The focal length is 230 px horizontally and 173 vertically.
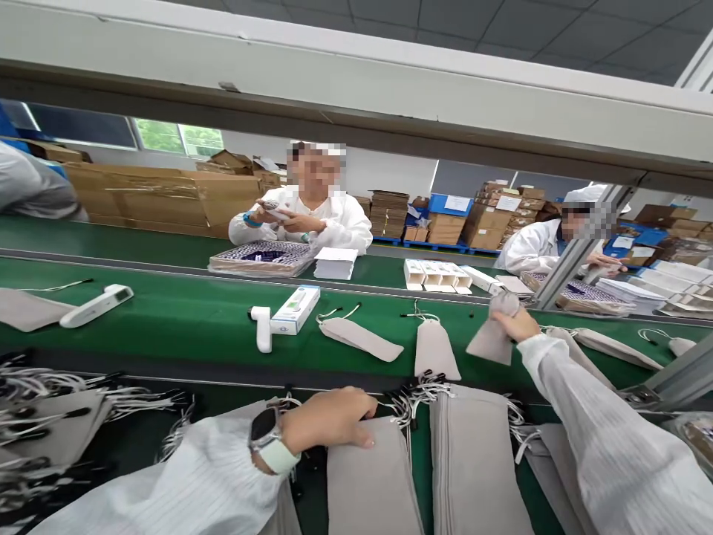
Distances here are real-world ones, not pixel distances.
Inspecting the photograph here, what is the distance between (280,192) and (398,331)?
2.670 ft

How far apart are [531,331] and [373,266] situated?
687 mm

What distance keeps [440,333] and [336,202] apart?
0.78 meters

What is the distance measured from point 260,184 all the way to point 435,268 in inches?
45.65

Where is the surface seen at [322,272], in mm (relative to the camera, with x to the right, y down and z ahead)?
(-98, 22, 735)

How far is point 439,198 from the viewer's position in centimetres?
300.7

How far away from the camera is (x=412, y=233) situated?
10.948ft

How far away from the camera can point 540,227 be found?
0.90 meters

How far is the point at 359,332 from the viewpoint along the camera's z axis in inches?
18.27

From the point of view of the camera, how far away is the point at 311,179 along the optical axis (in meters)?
0.91

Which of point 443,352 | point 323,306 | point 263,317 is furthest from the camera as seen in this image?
point 323,306

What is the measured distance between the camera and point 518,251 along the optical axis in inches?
35.34

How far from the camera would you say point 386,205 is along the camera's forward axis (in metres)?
3.27

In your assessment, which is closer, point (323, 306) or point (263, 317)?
point (263, 317)

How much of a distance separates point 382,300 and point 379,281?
325 millimetres

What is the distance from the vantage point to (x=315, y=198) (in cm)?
96.2

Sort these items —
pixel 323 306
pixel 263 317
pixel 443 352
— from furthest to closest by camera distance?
pixel 323 306 → pixel 263 317 → pixel 443 352

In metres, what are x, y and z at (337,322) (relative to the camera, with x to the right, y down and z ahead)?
(-0.034, 0.150, 0.482)

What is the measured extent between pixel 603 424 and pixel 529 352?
119 mm

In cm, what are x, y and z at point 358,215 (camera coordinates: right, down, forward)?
(1.5, -29.2, 100.5)

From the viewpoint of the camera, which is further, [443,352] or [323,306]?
[323,306]

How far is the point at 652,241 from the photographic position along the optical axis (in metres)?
2.93
